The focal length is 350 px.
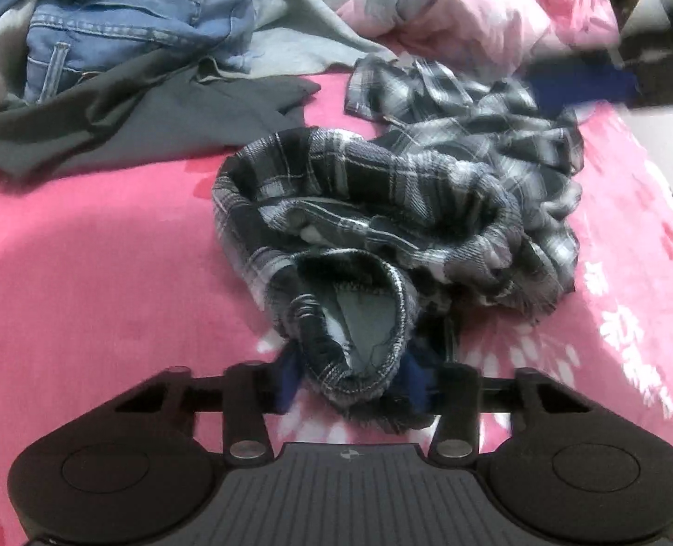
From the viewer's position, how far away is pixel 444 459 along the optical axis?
5.8 cm

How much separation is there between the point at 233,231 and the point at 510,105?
227 millimetres

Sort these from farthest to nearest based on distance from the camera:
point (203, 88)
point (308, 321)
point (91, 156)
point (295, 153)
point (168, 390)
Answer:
point (203, 88)
point (91, 156)
point (295, 153)
point (308, 321)
point (168, 390)

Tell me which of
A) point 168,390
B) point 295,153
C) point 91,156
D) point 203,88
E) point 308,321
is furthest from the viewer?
point 203,88

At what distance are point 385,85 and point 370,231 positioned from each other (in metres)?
0.195

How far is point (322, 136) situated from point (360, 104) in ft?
0.499

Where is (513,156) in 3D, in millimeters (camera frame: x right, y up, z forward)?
(125, 83, 214)

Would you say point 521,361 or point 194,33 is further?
point 194,33

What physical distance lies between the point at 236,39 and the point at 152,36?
9.9 centimetres

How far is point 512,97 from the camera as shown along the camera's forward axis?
224 mm

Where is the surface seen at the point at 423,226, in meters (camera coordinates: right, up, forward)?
(0.042, 0.022, 0.162)

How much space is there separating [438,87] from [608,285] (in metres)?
0.236

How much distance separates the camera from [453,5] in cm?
27.0

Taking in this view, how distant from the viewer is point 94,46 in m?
0.172

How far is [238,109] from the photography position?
255 millimetres

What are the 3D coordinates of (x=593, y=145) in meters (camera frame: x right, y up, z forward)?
(0.420, 0.210, 0.425)

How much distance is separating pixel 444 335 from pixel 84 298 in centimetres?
19.9

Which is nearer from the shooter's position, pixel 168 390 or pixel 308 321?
pixel 168 390

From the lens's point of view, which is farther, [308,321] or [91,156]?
[91,156]

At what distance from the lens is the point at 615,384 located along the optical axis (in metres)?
0.188

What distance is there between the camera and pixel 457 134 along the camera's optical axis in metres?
0.219

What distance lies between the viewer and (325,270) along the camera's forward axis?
0.145 meters

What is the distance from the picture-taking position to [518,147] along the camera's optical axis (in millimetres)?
213
